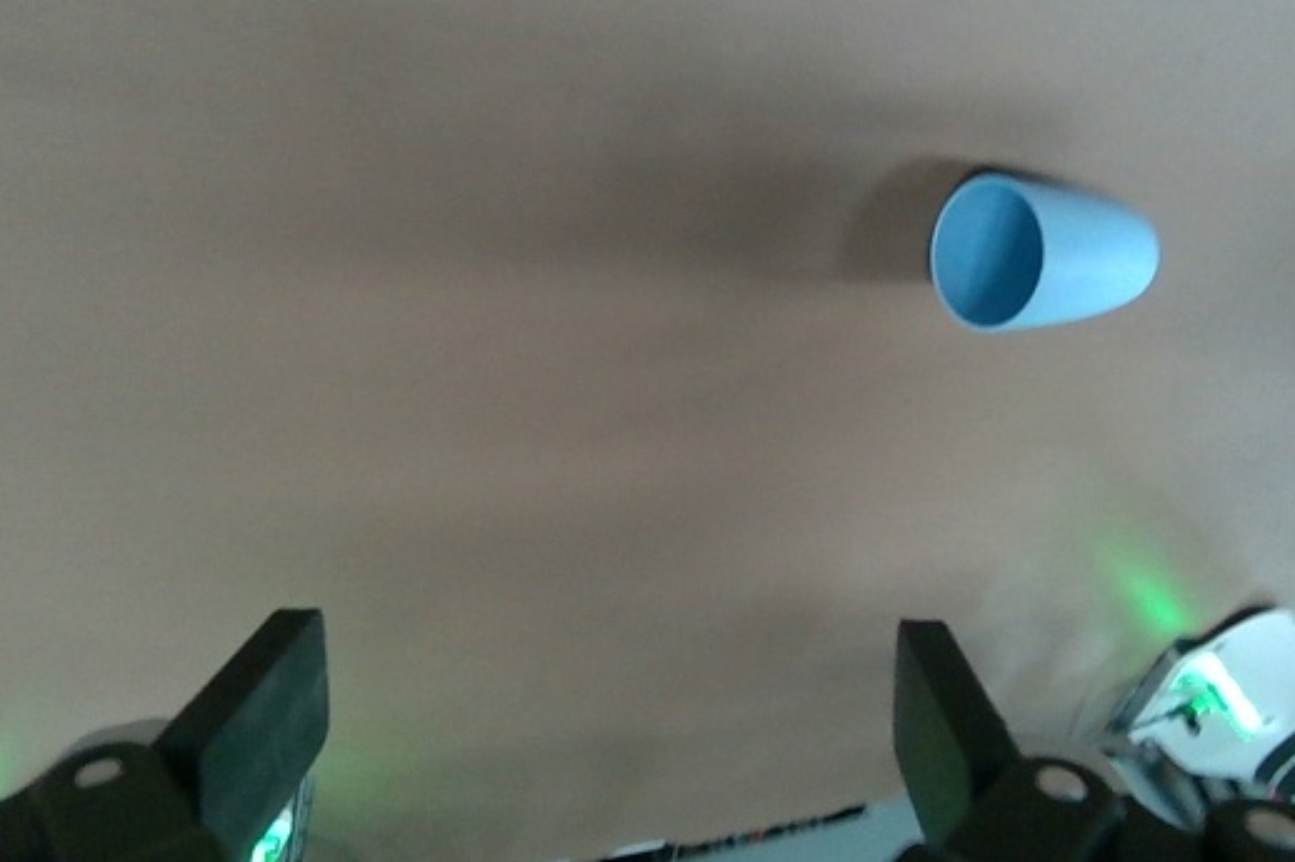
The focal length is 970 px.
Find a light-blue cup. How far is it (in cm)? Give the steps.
Location: (1028, 256)
Edge pixels: (928, 252), (1158, 252)
Apparent size = 1158 − 928 = 230 px
Real size ≈ 12.2 cm
Distance from the camera = focal length × real size ÷ apparent size = 970 × 12.2 ÷ 230 = 51.5 cm
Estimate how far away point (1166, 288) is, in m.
0.63
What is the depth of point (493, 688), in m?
0.64
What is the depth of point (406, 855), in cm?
73.7
